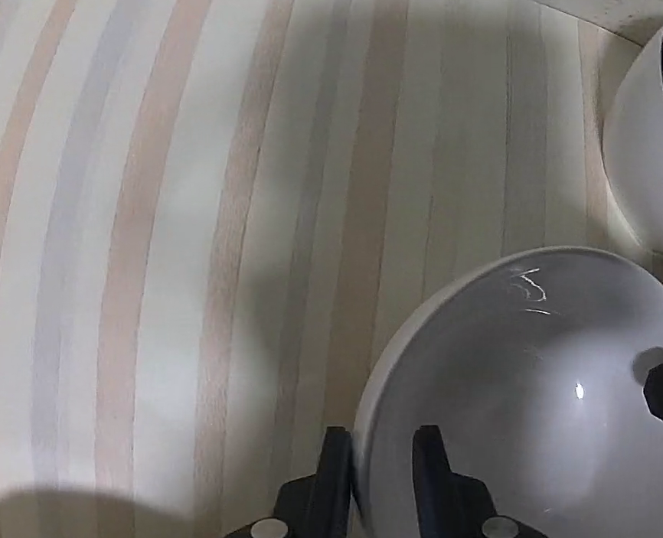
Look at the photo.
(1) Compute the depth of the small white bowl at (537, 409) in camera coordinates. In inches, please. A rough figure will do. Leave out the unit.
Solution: 5
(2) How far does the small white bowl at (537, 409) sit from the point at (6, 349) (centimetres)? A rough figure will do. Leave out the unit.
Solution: 19
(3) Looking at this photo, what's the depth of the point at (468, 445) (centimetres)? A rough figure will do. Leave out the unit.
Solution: 13
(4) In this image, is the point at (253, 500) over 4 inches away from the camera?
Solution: yes
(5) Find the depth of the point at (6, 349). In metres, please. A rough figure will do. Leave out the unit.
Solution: 0.14
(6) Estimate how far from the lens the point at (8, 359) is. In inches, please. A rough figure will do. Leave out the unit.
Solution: 6
